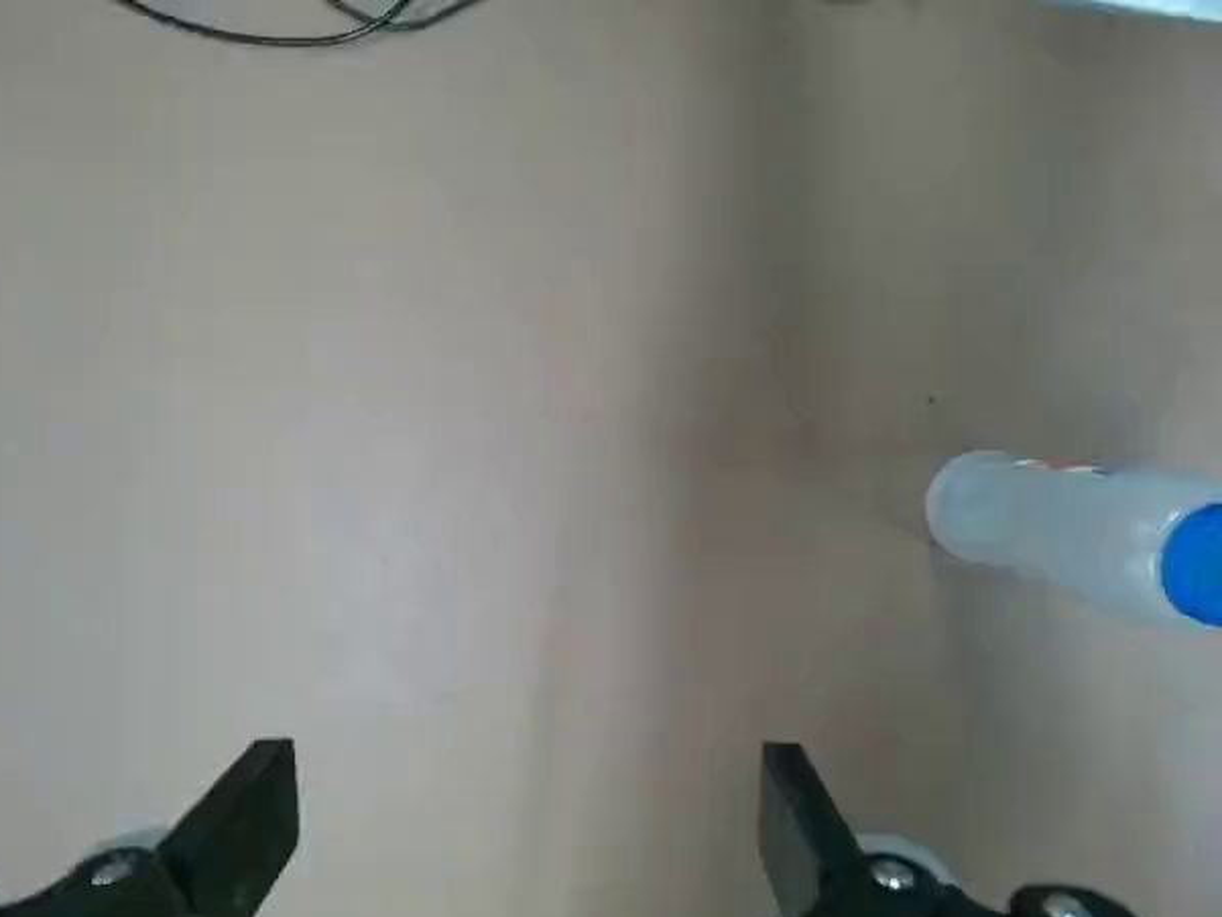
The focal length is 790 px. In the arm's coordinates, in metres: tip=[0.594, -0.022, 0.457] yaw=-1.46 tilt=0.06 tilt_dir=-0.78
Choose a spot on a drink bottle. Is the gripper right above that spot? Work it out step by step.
Drink bottle: at (1080, 533)
Going straight down, the gripper lands at: (548, 511)
Error right in the image ≈ 0.302 m
Error up in the image ≈ 0.004 m
Image right, in the arm's axes = (cos(yaw), sin(yaw)) = (cos(-1.46), sin(-1.46)) = (0.111, -0.994)
Image up, in the arm's axes = (-sin(yaw), cos(yaw)) = (0.994, 0.111)
Move = error right × image right + error up × image up = 0.302 × (0.111, -0.994) + 0.004 × (0.994, 0.111) = (0.037, -0.300) m
New position = tip + move = (0.594, -0.022) + (0.037, -0.300) = (0.631, -0.322) m
Length of the move = √(0.037² + (-0.300)²) = 0.302 m
Lined up (within 0.02 m)? 0.302 ≥ 0.02, so no
